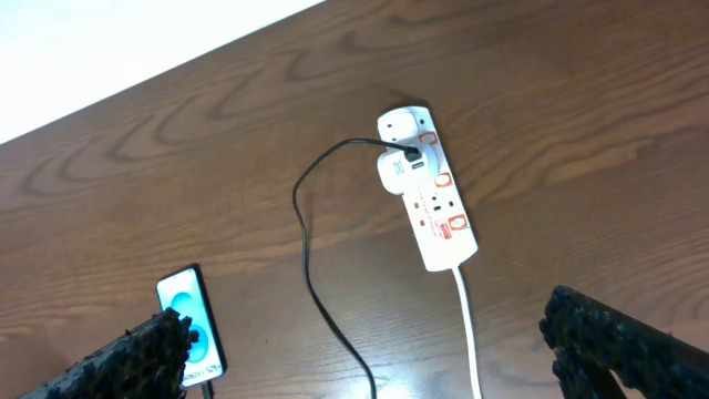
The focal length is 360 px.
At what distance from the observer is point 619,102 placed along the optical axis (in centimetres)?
42.0

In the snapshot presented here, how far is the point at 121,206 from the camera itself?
580 millimetres

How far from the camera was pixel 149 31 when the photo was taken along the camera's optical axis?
1.653 ft

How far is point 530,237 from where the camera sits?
427mm

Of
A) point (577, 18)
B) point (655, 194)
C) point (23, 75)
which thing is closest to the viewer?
point (655, 194)

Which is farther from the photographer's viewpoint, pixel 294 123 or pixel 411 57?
pixel 294 123

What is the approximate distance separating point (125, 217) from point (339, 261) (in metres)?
0.365

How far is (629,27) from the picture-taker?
1.399ft

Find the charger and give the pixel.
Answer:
(398,170)

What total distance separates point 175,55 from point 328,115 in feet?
0.905

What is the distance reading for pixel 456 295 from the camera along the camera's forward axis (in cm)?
43.9

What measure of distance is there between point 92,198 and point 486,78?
64.2 centimetres

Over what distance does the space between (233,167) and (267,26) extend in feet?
0.741

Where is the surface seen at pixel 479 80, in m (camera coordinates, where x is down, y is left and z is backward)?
(-0.152, -0.166, -0.464)

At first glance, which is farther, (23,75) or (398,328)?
(23,75)

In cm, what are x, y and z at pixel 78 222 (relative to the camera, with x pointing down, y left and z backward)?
(4.1, 45.9, -59.9)

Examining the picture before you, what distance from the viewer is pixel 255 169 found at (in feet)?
1.734

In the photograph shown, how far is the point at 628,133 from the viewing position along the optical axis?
414mm
